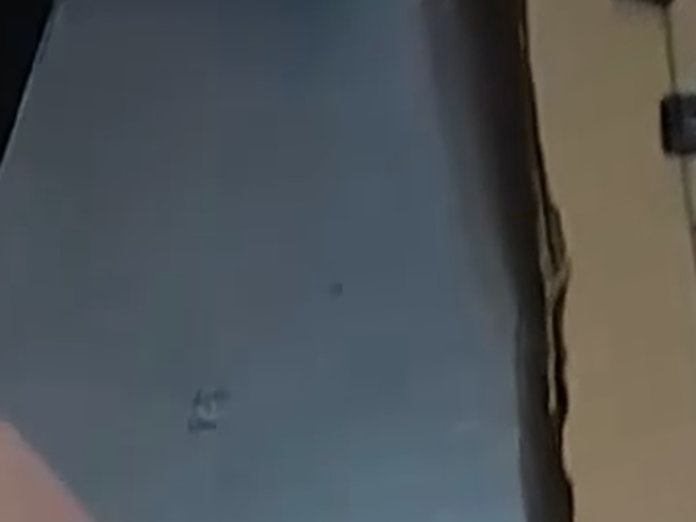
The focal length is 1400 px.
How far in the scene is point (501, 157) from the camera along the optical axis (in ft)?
1.577

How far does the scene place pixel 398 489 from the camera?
2.049 ft

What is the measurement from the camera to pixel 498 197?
1.673 feet

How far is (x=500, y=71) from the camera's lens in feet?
1.439

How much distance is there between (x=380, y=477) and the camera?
0.638m

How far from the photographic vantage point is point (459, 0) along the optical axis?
414 millimetres

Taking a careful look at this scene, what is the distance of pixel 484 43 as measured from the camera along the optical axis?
0.430 metres

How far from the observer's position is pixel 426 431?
0.602 metres
